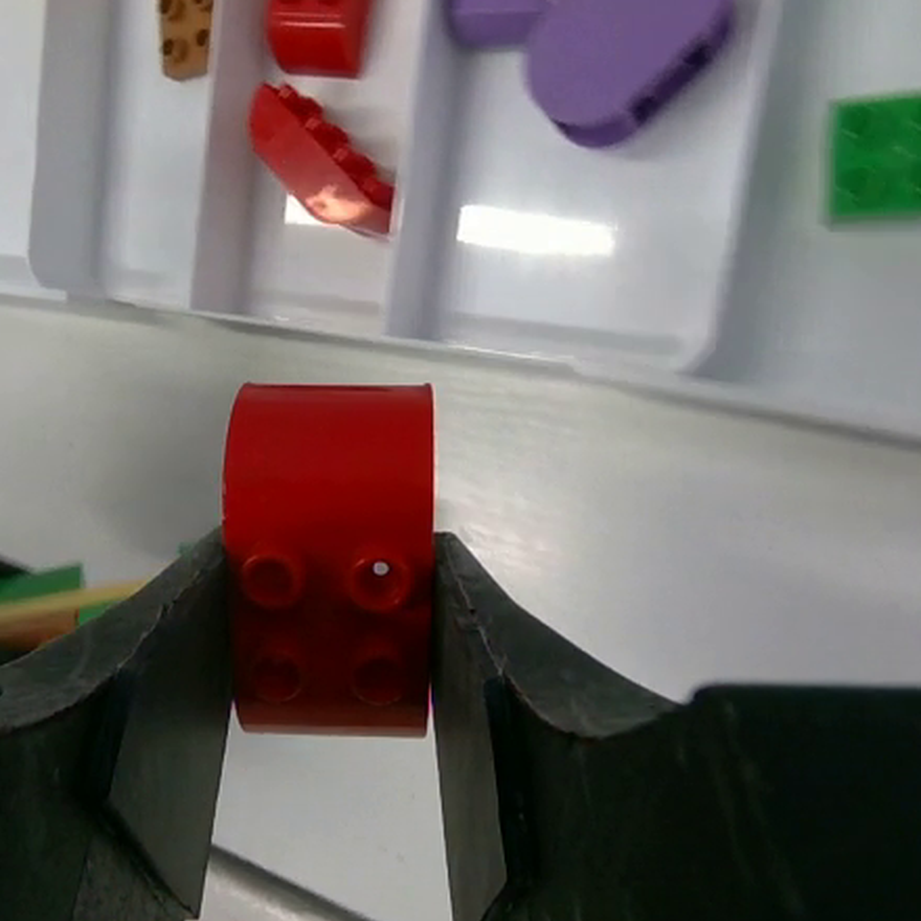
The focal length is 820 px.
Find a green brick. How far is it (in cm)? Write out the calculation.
Location: (899, 147)
Endpoints: (895, 98), (901, 217)
Apparent size = √((901 - 895)² + (217 - 98)²) = 119 px
Real size ≈ 3.2 cm
Distance = focal length · real size / apparent size = 820 · 3.2 / 119 = 22.1 cm
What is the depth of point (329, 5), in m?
0.285
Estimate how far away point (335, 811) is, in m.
0.347
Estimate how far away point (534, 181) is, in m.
0.282
